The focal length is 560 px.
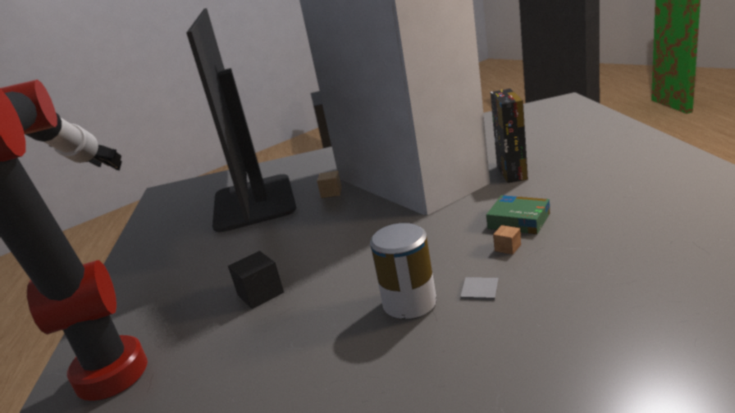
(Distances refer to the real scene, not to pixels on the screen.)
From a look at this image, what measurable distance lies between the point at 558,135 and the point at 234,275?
774 mm

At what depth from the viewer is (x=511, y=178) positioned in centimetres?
105.0

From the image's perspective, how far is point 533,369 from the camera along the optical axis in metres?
0.619

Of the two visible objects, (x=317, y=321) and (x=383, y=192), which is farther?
(x=383, y=192)

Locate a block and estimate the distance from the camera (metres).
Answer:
(329, 184), 1.136 metres

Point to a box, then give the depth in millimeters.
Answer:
[509, 134], 1013 millimeters

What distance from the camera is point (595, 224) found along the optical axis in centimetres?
86.7

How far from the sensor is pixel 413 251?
0.695 metres

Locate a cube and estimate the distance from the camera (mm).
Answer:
(507, 239), 826 mm

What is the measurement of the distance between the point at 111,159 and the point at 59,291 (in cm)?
44.1

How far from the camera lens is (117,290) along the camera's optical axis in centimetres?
95.6

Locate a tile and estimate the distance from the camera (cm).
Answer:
[480, 288], 76.4 cm

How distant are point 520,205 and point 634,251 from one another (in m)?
0.190

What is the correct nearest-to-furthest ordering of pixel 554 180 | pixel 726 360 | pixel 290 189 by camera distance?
pixel 726 360 → pixel 554 180 → pixel 290 189

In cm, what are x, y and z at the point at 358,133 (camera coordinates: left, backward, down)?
(1.8, -108.2, -14.2)

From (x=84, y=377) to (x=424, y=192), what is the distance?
0.585 m

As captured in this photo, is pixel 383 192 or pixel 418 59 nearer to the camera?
pixel 418 59

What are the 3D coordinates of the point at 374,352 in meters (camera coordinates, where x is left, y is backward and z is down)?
(-0.009, -0.692, 0.182)

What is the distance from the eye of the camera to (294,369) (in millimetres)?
692

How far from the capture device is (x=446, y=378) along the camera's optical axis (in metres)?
0.630

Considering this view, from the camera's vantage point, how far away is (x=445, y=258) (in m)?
0.858
